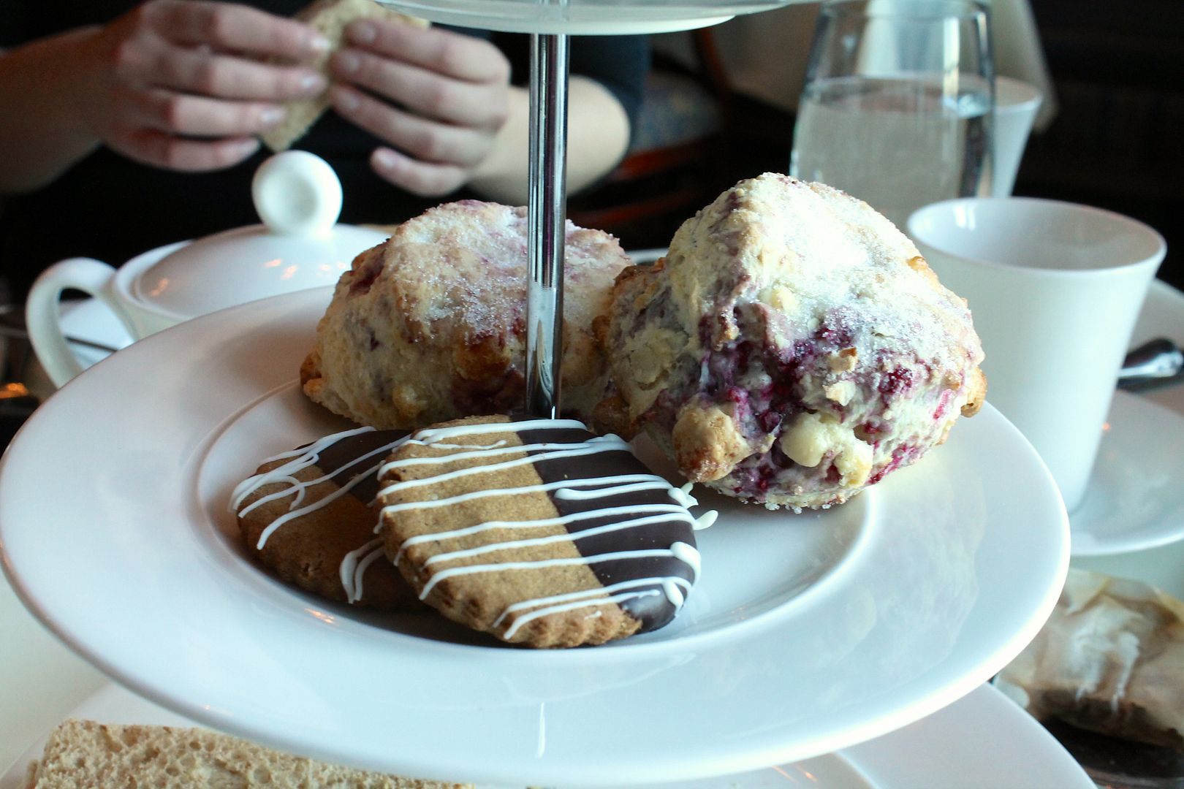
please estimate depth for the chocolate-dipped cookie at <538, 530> 329 mm.
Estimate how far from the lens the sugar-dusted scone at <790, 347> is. 338 mm.
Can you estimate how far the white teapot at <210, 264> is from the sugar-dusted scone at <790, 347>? 272 mm.
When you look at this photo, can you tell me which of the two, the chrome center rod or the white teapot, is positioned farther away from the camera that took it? The white teapot.
